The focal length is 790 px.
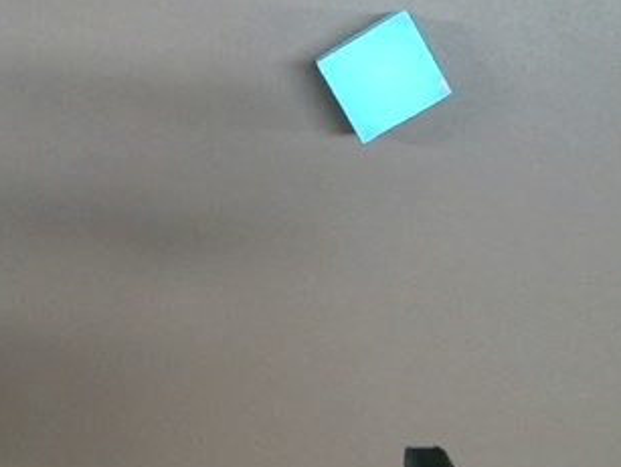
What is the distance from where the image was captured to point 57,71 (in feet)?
1.72

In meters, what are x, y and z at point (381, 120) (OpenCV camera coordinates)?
(0.042, -0.069, 0.480)

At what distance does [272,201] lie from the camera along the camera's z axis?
0.55m

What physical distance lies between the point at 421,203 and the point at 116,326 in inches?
9.35

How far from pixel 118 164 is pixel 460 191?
23.8 centimetres

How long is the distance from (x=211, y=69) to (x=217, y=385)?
231 millimetres

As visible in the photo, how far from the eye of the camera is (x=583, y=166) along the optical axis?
54.3 centimetres

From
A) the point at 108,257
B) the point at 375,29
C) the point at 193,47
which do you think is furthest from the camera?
the point at 108,257

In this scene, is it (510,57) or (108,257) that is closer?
(510,57)

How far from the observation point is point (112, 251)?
0.56 m

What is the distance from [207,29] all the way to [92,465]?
34.2 cm

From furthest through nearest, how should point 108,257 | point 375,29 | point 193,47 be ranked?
1. point 108,257
2. point 193,47
3. point 375,29

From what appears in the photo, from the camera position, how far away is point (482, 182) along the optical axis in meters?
0.55

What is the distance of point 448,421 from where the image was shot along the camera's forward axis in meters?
0.59

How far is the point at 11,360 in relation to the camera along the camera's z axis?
0.58 metres

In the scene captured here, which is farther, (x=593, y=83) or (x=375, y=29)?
(x=593, y=83)

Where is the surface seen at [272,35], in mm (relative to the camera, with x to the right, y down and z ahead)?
(-26, -134, 520)

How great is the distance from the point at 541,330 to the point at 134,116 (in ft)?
1.05

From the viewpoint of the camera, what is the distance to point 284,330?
0.57m

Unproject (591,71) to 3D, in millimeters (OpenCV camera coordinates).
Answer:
(183, -107, 528)

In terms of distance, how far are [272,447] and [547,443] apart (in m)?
0.20

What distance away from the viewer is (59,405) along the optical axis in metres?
0.59

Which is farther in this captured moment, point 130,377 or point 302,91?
point 130,377
